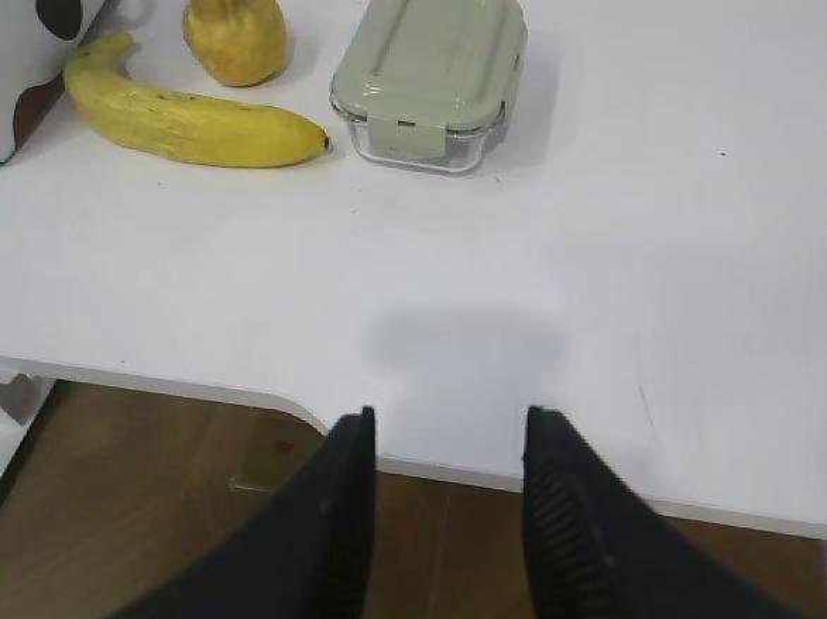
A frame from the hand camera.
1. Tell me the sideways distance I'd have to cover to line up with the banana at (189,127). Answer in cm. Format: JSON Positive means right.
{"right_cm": -14.8}
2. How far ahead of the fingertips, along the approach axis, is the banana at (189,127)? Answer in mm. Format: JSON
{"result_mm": 328}
